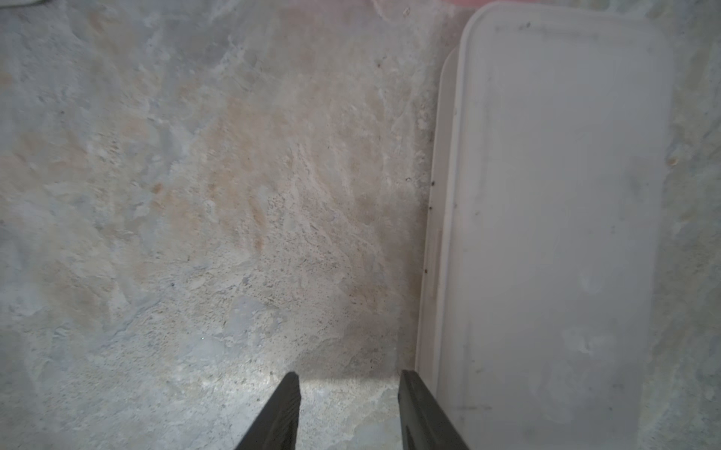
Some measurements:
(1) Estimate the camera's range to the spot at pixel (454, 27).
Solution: 12.9 centimetres
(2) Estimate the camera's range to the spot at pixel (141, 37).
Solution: 12.3 centimetres
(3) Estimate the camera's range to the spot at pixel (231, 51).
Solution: 12.5 centimetres
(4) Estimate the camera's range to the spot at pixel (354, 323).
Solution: 12.9 centimetres
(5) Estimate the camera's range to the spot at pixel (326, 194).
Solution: 12.7 centimetres
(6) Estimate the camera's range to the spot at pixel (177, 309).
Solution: 12.6 centimetres
